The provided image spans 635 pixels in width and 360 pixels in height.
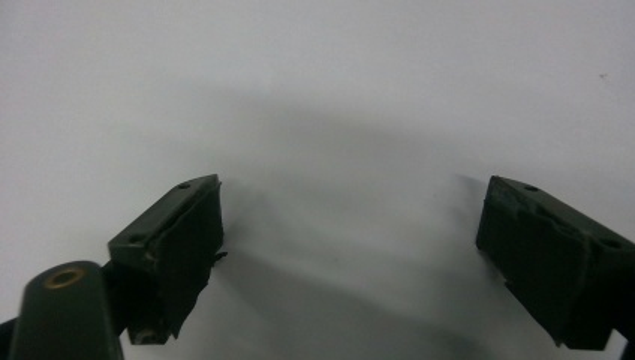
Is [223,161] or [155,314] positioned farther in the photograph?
[223,161]

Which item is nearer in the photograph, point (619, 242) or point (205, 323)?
point (619, 242)

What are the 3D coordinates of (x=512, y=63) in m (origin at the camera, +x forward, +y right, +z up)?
(0.132, 0.080, 0.047)

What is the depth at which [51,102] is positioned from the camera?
0.140 meters

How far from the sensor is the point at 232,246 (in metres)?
0.120

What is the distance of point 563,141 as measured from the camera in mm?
125

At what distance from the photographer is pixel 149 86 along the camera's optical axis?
14.0cm

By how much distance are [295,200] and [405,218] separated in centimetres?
4.1

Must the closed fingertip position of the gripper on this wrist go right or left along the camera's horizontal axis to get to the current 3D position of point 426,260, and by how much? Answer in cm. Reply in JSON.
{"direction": "right", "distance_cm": 3.0}

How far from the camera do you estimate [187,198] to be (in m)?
0.080

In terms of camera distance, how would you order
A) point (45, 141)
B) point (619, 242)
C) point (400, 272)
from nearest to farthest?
point (619, 242) < point (400, 272) < point (45, 141)

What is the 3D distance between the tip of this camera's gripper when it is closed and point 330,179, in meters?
0.014

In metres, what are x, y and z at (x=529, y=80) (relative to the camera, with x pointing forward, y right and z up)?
(0.130, 0.085, 0.040)

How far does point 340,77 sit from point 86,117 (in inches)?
4.29

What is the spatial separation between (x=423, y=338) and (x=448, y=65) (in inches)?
4.14

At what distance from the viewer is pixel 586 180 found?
0.120 meters

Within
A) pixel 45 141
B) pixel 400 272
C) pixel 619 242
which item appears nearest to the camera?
pixel 619 242

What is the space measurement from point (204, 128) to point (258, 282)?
2.57 inches

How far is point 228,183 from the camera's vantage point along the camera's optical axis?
0.126 meters

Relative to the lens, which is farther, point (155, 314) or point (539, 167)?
point (539, 167)

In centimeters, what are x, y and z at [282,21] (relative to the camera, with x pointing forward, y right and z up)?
(14.2, -1.5, 6.9)

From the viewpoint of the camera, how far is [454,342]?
4.30 inches

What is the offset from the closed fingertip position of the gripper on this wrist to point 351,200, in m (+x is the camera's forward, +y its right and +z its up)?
(0.009, 0.004, -0.001)

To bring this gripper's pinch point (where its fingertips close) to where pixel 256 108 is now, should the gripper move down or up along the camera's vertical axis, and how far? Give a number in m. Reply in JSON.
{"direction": "up", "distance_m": 0.036}

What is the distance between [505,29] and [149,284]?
0.161 m

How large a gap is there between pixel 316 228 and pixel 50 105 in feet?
0.416

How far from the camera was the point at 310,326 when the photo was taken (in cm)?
11.3
